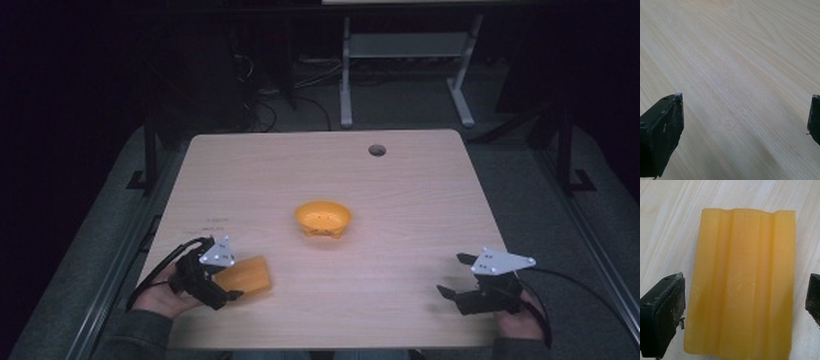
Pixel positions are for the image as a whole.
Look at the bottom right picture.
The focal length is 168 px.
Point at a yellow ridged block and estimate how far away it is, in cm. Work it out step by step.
Location: (743, 284)
Opposite edges: (692, 282), (793, 288)
Span in pixels = √((793 − 692)² + (288 − 282)²) = 101 px
True span ≈ 6.9 cm
Depth = focal length × true span / span in pixels = 168 × 6.9 / 101 = 11.5 cm
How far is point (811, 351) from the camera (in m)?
0.130
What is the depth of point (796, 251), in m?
0.145
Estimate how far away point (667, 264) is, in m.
0.156
